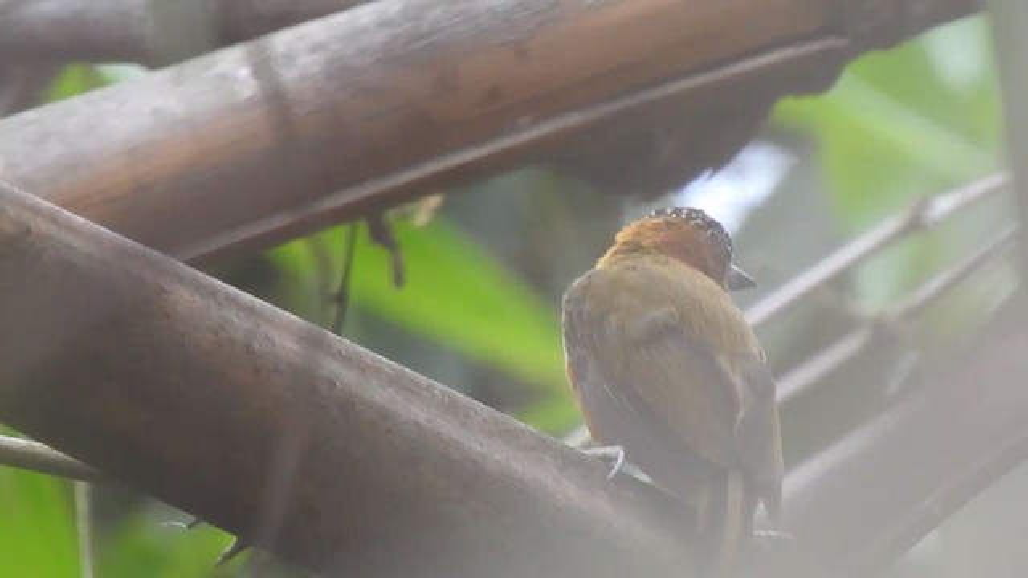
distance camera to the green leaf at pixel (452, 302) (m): 0.751
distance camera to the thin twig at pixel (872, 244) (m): 0.693
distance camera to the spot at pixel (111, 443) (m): 0.477
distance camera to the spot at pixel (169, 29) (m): 0.512
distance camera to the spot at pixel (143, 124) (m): 0.619
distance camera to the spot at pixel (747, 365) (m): 0.665
